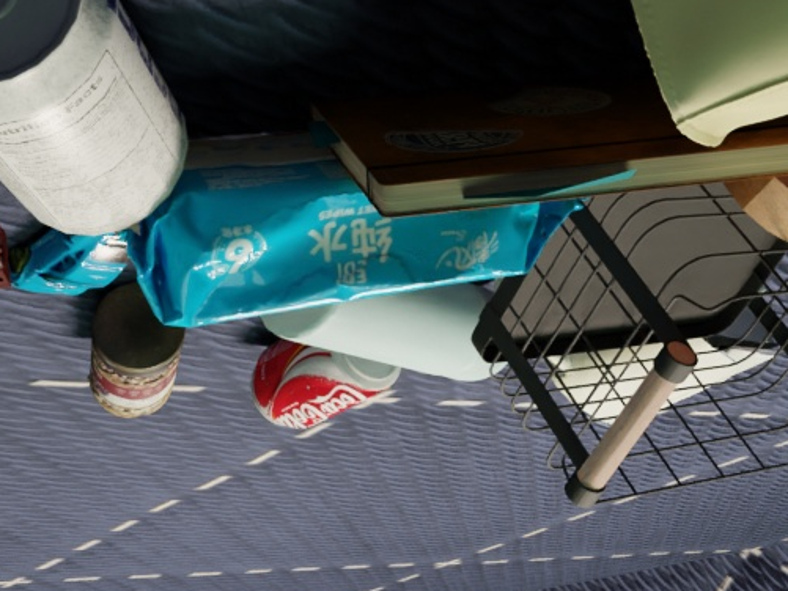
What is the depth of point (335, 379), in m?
0.95
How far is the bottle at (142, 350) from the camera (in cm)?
90.2
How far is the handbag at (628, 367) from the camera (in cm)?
106.0
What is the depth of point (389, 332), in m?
0.87
